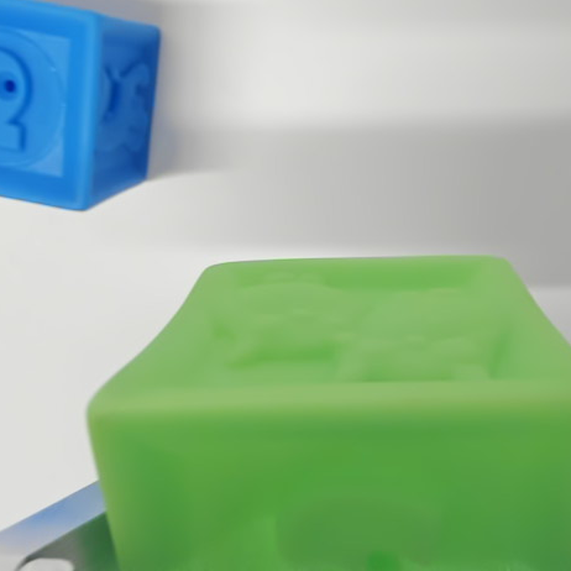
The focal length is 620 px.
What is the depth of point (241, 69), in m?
0.215
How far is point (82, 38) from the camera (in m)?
0.165
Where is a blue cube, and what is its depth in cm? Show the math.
Location: (61, 77)
Endpoints: (44, 203), (64, 6)
Size in pixels = √((64 - 44)² + (203 - 6)²) = 198 px
True size ≈ 5.3 cm
Distance = focal length · true size / size in pixels = 620 · 5.3 / 198 = 16.6 cm
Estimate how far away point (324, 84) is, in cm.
21.6
